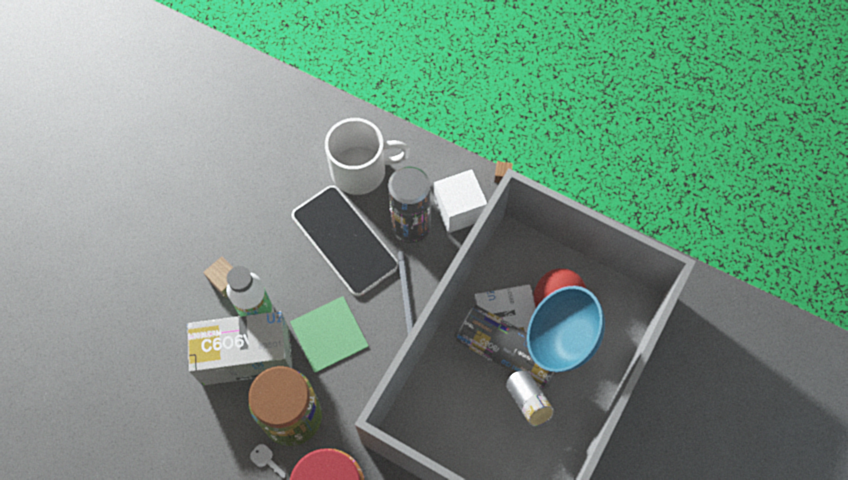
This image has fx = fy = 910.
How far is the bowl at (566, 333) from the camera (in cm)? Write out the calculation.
Physical size ≈ 10.2 cm
Edge pixels: (566, 287), (566, 370)
Apparent size = 370 - 287 = 83 px
Depth = focal length · physical size / apparent size = 910 · 10.2 / 83 = 111.8 cm
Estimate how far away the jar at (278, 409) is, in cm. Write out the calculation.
Physical size ≈ 7.3 cm
Edge pixels: (256, 421), (313, 392)
Apparent size = √((313 - 256)² + (421 - 392)²) = 64 px
Depth = focal length · physical size / apparent size = 910 · 7.3 / 64 = 103.8 cm
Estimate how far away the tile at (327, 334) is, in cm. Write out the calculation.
Physical size ≈ 7.8 cm
Edge pixels: (302, 347), (355, 321)
Apparent size = √((355 - 302)² + (347 - 321)²) = 59 px
Depth = focal length · physical size / apparent size = 910 · 7.8 / 59 = 120.3 cm
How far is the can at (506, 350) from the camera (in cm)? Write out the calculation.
Physical size ≈ 5.1 cm
Edge pixels: (499, 364), (519, 328)
Apparent size = √((519 - 499)² + (364 - 328)²) = 41 px
Depth = focal length · physical size / apparent size = 910 · 5.1 / 41 = 113.2 cm
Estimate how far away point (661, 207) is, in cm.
224.7
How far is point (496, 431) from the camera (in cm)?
115.4
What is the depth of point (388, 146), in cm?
124.1
